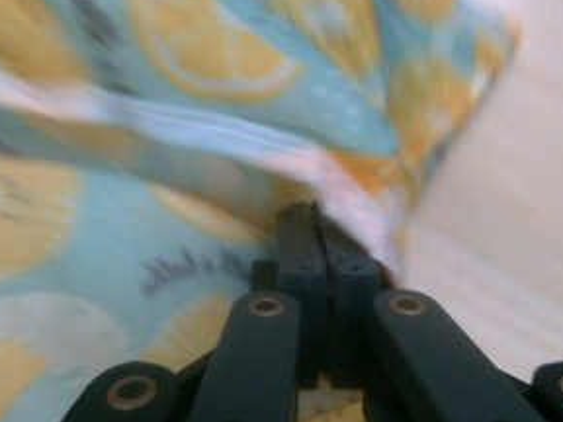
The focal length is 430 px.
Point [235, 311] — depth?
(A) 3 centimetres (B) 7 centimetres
(B)
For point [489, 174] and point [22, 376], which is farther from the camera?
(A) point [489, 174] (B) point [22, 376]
(A)
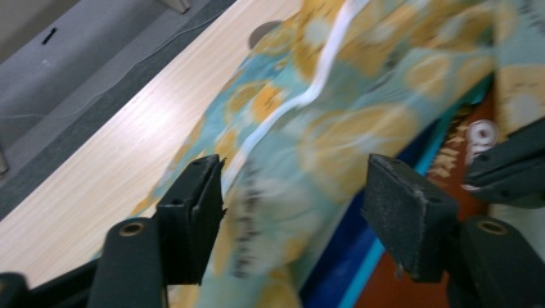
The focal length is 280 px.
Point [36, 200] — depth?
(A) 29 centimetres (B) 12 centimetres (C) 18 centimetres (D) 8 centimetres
(A)
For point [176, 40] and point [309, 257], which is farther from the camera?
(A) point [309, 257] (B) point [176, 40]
(B)
